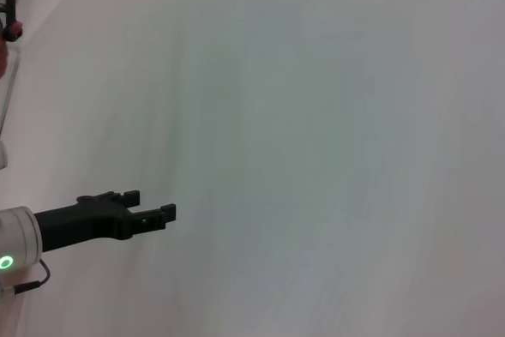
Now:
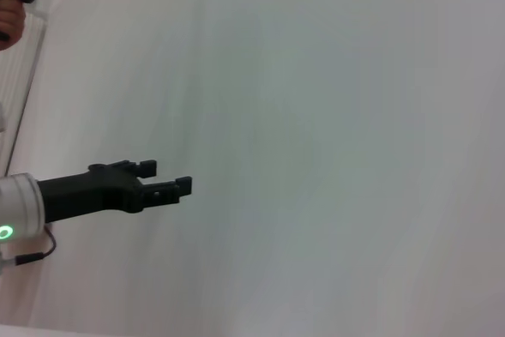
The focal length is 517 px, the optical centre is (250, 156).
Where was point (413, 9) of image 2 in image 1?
[375, 42]
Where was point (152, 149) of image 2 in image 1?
[133, 178]
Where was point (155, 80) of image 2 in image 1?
[134, 110]
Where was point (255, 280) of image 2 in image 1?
[239, 301]
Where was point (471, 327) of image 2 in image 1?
[440, 334]
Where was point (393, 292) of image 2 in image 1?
[368, 305]
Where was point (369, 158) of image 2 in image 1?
[341, 179]
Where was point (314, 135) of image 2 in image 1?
[289, 159]
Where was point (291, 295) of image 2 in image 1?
[274, 313]
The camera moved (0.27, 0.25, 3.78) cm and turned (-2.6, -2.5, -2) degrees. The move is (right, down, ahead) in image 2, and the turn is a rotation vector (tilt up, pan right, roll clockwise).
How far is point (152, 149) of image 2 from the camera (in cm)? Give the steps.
In image 1: (133, 178)
Lens distortion: small
Corrected for the turn = (133, 178) rotated by (2.6, 2.5, 2) degrees = (156, 151)
Parallax in x = 156 - 152 = 4 px, too small to triangulate
Depth ≈ 103.4 cm
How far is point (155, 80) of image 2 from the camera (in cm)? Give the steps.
In image 1: (134, 110)
Lens distortion: small
Corrected for the turn = (134, 110) rotated by (2.6, 2.5, 2) degrees = (159, 83)
Parallax in x = 159 - 155 = 4 px, too small to triangulate
Depth ≈ 109.4 cm
